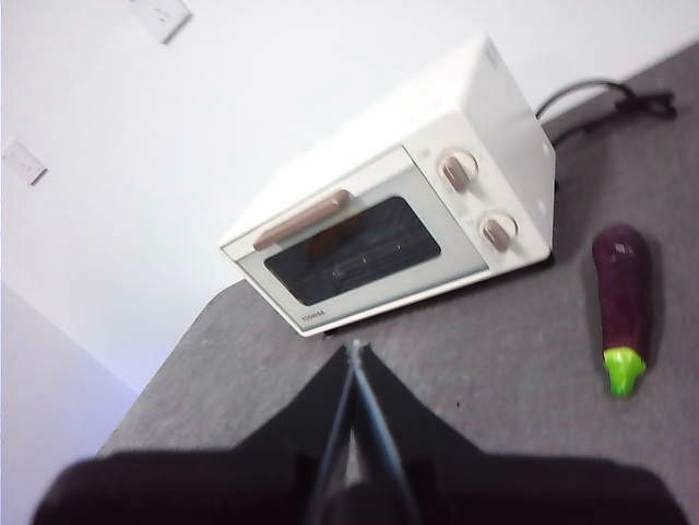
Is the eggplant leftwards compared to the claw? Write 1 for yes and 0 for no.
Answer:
0
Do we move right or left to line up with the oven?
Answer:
right
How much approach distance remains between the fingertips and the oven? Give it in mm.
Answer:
366
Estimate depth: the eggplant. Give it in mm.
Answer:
378
